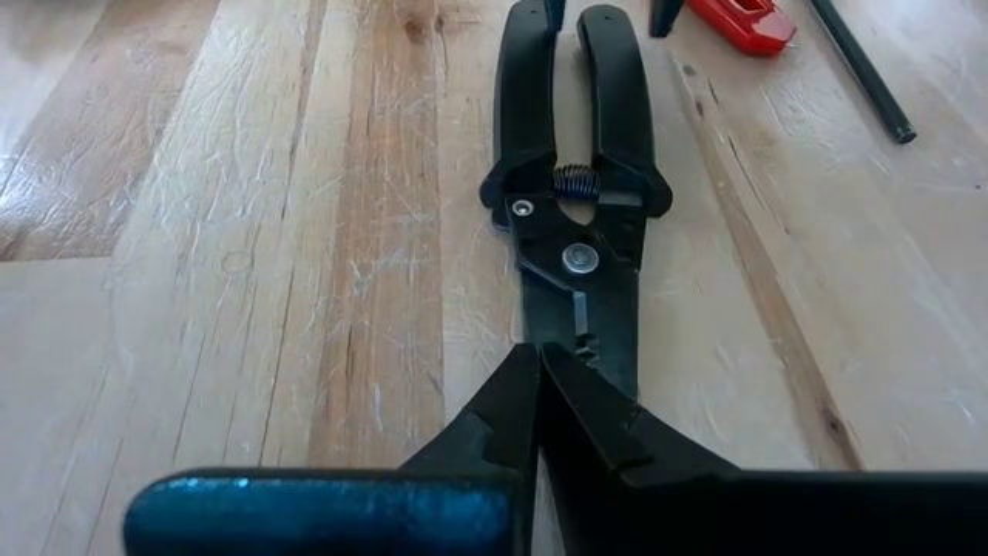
How far are the fingers' ends from the black pliers seen at 615,232, in millimetres?
52 mm
